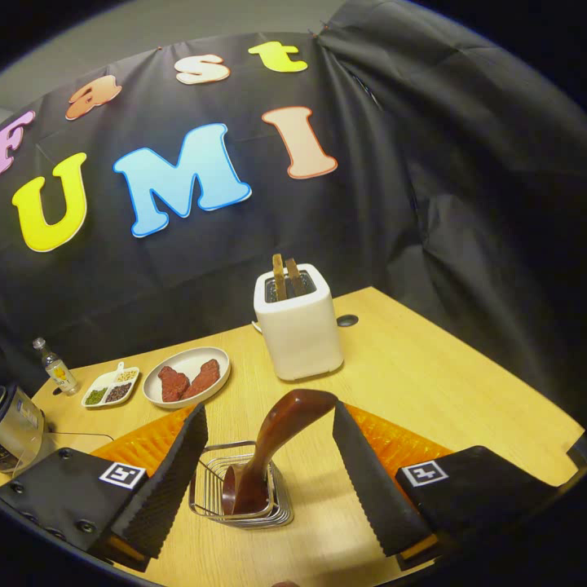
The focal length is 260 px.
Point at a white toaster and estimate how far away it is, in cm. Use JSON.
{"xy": [298, 322], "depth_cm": 37.5}
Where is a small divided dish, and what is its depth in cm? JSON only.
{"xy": [110, 389], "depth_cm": 53.2}
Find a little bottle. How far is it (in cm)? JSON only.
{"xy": [55, 371], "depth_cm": 51.2}
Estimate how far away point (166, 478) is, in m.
0.07
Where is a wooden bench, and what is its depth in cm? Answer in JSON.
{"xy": [447, 368], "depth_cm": 32.7}
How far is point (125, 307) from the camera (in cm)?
73.3
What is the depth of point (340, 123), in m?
0.65
